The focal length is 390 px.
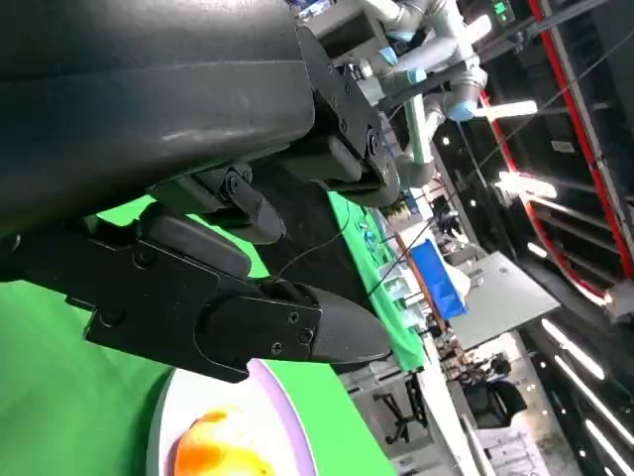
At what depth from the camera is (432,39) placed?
1671 millimetres

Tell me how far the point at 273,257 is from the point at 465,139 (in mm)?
5741

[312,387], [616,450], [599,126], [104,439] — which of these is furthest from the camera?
[616,450]

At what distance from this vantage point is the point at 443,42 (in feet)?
5.400

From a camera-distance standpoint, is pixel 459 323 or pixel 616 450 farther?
pixel 616 450

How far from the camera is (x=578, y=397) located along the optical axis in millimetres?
5280

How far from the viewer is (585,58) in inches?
160.61

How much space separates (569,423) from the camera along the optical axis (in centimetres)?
525.7

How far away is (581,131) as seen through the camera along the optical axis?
4.271 metres

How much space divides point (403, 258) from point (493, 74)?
5.525m

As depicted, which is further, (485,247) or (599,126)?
(485,247)

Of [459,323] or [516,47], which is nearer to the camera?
[516,47]

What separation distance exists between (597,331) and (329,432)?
18.953ft

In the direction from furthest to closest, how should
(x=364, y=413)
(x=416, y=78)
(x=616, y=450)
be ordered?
(x=616, y=450)
(x=364, y=413)
(x=416, y=78)

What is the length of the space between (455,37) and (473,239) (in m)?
5.167

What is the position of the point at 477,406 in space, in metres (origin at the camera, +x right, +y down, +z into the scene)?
(1.326, 1.427, 3.302)

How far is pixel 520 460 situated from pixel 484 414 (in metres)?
2.745

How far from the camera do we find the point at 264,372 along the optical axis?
0.362 metres

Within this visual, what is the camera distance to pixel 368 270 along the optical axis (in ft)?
3.327

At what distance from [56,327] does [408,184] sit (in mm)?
1578

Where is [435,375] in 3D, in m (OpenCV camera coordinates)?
(0.424, 0.512, 1.460)

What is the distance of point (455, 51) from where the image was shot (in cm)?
166.2

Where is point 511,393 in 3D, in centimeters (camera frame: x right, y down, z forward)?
(157.1, 128.2, 321.2)
